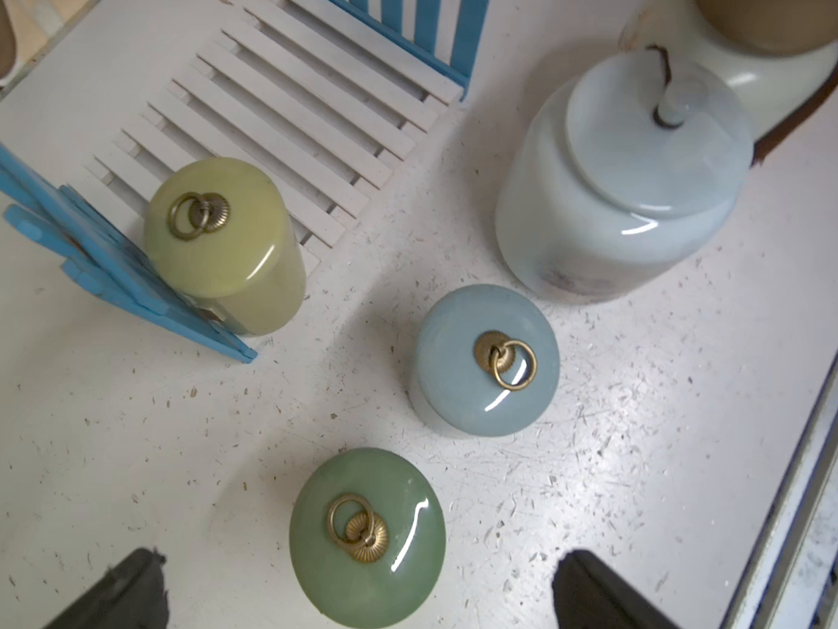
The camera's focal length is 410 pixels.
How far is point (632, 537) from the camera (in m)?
0.276
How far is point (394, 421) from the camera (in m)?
0.299
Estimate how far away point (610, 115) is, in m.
0.217
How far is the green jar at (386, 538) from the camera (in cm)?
20.2
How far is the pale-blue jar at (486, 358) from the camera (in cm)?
20.9
